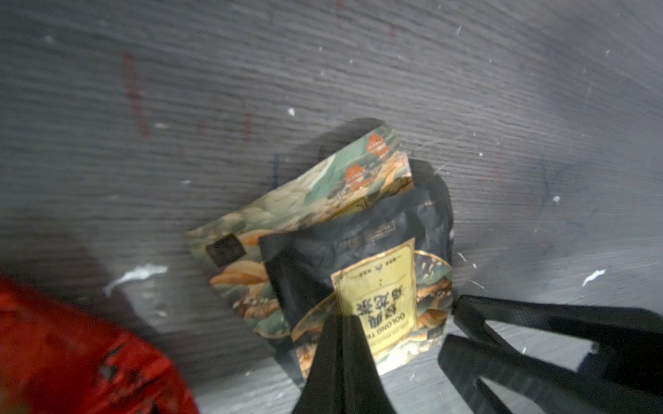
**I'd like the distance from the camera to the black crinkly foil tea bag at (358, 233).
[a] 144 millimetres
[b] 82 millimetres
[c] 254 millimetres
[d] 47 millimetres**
[b] 82 millimetres

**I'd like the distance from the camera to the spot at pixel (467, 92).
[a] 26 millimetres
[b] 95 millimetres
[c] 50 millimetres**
[b] 95 millimetres

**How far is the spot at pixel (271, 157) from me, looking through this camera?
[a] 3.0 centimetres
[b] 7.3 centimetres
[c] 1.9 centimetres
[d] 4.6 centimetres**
[b] 7.3 centimetres

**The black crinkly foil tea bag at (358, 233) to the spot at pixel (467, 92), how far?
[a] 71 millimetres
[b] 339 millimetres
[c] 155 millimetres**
[a] 71 millimetres

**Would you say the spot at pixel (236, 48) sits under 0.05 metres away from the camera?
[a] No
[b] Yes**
[a] No

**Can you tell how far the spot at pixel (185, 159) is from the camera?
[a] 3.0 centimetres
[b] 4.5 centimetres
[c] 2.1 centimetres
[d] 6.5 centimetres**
[d] 6.5 centimetres

